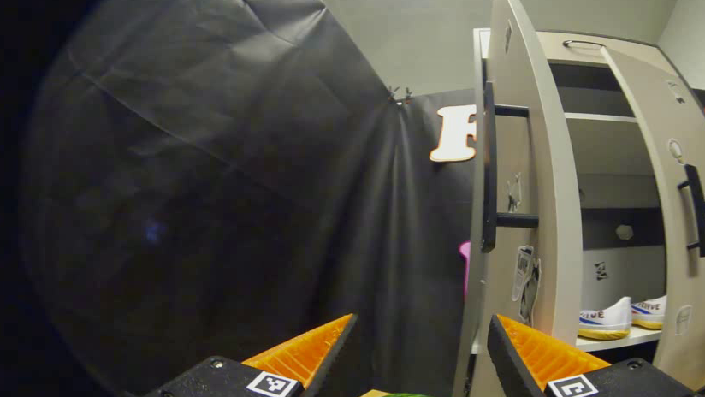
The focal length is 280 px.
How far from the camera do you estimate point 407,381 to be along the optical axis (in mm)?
861

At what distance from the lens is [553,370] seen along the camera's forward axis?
0.062m

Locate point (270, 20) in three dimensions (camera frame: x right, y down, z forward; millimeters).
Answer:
(-274, -544, 592)

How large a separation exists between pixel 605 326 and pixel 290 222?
70.5 cm

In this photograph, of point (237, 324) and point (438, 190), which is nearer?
point (237, 324)

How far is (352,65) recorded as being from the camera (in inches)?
40.98

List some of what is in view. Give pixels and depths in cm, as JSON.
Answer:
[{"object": "cabinet shelf", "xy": [618, 341], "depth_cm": 19.6}]

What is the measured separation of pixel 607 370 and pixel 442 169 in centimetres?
114.4

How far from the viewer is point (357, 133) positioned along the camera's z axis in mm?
1048

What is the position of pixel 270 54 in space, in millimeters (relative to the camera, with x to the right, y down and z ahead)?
(-246, -420, 615)

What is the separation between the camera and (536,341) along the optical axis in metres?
0.087

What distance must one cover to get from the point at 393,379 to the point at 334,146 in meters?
1.048

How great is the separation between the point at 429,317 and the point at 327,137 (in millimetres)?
818

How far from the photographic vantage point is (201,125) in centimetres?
45.7

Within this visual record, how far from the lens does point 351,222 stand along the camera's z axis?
39.34 inches

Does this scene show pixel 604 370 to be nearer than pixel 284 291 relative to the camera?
Yes

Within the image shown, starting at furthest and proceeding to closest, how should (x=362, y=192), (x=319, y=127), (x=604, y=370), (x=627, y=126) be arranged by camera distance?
(x=362, y=192) → (x=319, y=127) → (x=627, y=126) → (x=604, y=370)

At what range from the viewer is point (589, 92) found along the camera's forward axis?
1.354 ft
